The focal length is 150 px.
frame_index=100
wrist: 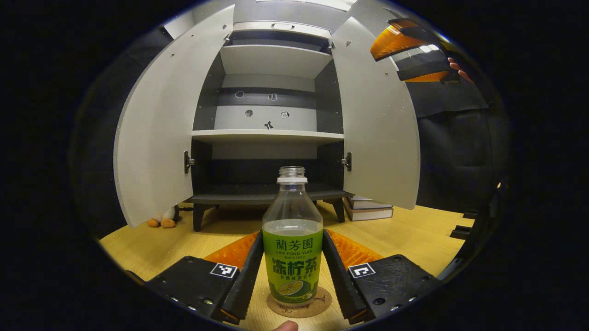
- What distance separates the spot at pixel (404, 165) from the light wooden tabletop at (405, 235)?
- 27.7 cm
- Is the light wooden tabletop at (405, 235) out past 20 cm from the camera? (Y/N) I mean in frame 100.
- Y
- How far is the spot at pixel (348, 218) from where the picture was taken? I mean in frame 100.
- 47.9 cm
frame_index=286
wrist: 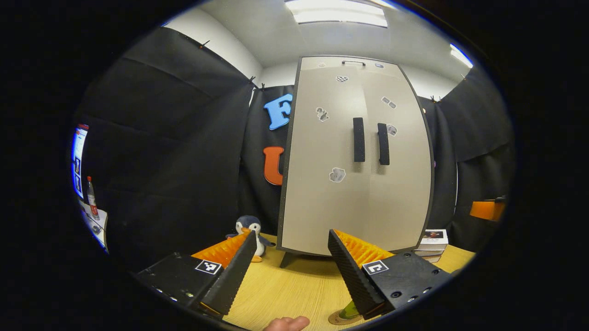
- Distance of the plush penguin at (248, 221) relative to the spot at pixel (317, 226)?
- 28.5 cm
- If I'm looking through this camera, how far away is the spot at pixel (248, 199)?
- 95.4 cm
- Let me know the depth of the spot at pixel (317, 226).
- 38.9 cm
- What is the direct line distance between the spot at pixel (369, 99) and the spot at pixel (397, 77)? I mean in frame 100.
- 11.2 cm
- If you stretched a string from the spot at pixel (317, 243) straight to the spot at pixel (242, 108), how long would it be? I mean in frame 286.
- 102.7 cm
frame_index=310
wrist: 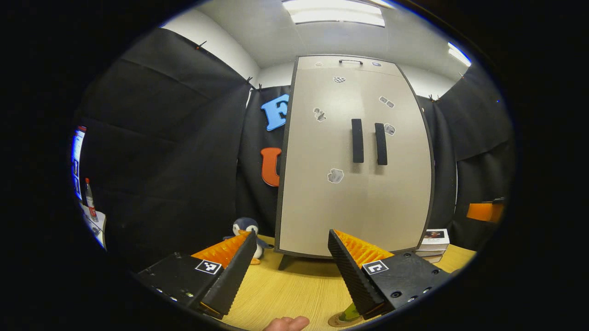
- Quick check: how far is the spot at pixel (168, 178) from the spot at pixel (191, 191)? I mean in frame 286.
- 15.2 cm
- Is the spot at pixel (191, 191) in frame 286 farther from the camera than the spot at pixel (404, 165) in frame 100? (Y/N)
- Y
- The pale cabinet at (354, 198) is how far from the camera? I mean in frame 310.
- 37.1 cm
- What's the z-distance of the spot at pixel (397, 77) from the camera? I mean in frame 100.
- 18.5 cm
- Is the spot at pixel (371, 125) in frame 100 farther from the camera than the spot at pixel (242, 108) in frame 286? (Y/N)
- N
